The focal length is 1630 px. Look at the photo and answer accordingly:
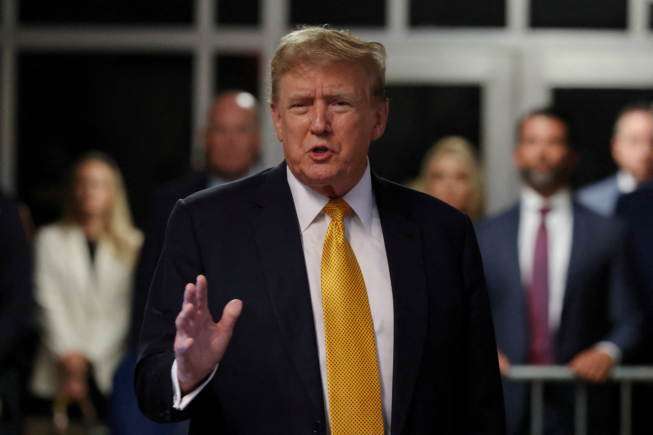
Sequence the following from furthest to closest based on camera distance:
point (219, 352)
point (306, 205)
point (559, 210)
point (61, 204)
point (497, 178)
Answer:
point (497, 178) → point (61, 204) → point (559, 210) → point (306, 205) → point (219, 352)

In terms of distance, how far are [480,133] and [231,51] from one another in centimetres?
192

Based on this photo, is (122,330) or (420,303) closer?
(420,303)

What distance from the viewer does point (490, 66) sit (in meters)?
11.6

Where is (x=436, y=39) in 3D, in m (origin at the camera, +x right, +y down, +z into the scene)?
(0.78, -1.27, 11.63)

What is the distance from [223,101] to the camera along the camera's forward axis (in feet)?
24.4

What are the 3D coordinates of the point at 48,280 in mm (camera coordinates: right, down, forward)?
(-1466, 333, 8633)

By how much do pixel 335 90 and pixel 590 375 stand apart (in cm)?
396

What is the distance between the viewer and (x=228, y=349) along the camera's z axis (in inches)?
125

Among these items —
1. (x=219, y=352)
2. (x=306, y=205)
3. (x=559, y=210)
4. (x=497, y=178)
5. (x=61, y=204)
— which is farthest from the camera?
(x=497, y=178)

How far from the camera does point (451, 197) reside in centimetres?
833

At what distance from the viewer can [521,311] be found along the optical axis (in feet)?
22.8

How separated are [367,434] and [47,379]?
573cm

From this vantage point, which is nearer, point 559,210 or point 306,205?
point 306,205

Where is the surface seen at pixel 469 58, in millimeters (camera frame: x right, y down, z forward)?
(1009, -1128, 11570)

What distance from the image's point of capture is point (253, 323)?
318 cm

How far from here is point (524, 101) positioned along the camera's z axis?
1162 cm

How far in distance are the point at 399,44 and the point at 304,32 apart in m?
8.45

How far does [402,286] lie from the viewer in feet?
10.9

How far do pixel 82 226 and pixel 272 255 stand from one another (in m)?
5.64

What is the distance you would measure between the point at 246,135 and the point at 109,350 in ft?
5.92

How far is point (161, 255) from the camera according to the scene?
333 cm

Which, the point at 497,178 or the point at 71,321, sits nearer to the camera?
the point at 71,321
